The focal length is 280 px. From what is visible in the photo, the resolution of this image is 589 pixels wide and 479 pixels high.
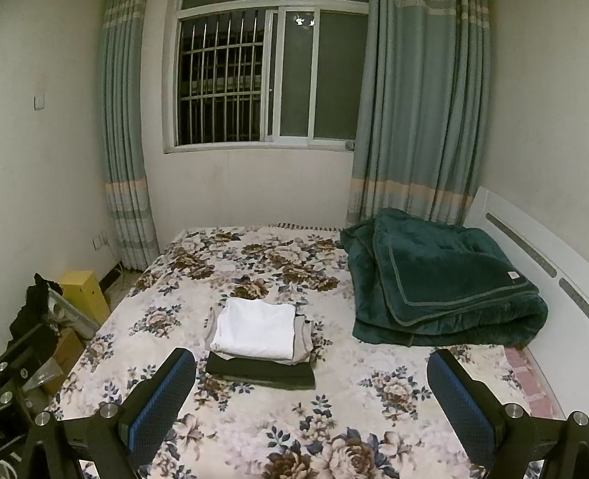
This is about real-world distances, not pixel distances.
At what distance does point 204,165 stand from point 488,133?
70.50 inches

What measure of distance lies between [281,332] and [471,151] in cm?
144.2

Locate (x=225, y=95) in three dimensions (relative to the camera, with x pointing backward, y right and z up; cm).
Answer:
(-173.8, -48.6, 100.9)

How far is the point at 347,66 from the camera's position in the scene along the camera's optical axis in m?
1.482

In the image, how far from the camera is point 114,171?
170.4cm

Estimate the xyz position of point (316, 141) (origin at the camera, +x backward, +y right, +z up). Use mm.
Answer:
(-1705, 128, 618)

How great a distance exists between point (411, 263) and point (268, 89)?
1434mm

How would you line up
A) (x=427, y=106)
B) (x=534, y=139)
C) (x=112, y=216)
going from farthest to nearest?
(x=112, y=216), (x=427, y=106), (x=534, y=139)

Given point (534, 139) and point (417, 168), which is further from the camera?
point (417, 168)

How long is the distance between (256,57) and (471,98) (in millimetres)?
1358

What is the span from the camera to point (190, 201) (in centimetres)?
192.1

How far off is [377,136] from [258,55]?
978 mm

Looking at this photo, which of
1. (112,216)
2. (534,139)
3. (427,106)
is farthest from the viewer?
(112,216)

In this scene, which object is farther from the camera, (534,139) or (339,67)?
(339,67)

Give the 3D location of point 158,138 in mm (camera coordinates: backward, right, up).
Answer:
(-1744, -964, 737)

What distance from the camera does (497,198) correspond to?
117.1 centimetres

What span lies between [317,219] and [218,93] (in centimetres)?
113.6

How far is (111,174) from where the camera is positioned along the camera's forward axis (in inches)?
67.40

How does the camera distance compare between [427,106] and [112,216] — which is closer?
[427,106]

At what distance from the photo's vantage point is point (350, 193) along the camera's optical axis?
1.654 m

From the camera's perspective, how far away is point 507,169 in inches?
42.35

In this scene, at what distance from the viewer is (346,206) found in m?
1.765

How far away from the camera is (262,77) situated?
1.623 m
